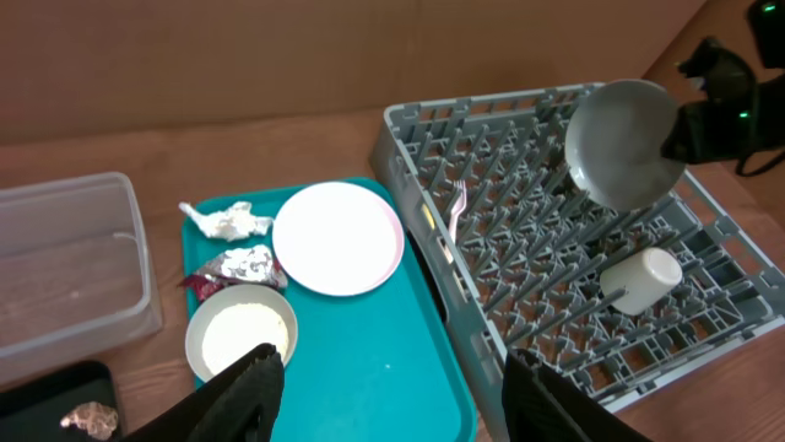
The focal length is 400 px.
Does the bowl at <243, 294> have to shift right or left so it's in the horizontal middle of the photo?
right
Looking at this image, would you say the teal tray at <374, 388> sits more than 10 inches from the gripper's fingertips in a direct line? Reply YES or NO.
YES
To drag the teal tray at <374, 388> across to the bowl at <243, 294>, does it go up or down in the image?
up
